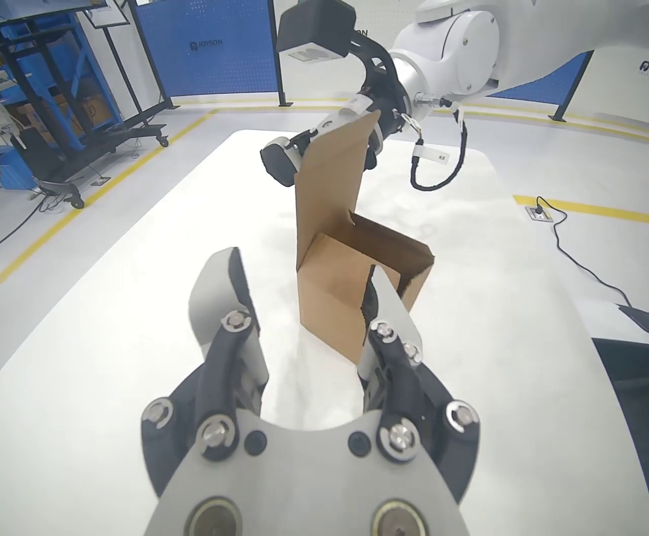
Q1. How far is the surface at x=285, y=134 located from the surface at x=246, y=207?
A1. 31.3 centimetres

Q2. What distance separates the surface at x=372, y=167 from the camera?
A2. 24.7 centimetres

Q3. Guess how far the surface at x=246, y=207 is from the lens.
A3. 39.2 centimetres

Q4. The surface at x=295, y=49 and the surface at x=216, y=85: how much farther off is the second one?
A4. 259.9 centimetres

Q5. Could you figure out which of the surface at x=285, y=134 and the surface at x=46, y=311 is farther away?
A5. The surface at x=46, y=311

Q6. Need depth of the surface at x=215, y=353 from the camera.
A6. 7.8 centimetres

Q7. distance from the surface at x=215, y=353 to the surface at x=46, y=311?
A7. 150.1 centimetres

